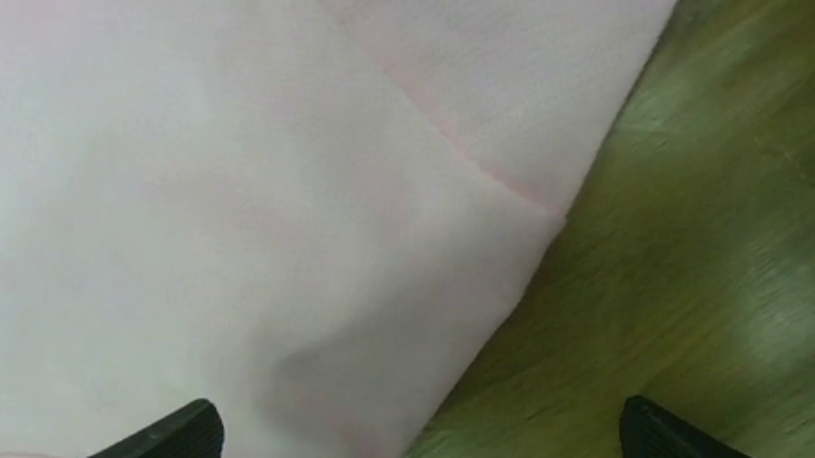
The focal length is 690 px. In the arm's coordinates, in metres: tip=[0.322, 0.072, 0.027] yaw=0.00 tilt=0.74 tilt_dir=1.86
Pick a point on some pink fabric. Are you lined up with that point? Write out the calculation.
Pink fabric: pixel (254, 154)
Going straight down, the gripper lands at: (432, 401)
Gap right in the image ≈ -0.041 m
Gap up in the image ≈ 0.057 m
Image right, in the arm's axes = (cos(yaw), sin(yaw)) = (cos(0.00), sin(0.00)) = (1.000, 0.000)
Image up, in the arm's axes = (-sin(yaw), cos(yaw)) = (0.000, 1.000)
Move = gap right * image right + gap up * image up = -0.041 * (1.000, 0.000) + 0.057 * (0.000, 1.000) = (-0.041, 0.057) m
Goal = tip + move = (0.322, 0.072) + (-0.041, 0.057) = (0.281, 0.129) m
Length of the move = sqrt((-0.041)^2 + 0.057^2) = 0.070 m
Lined up (within 0.02 m)? 0.070 >= 0.02, so no
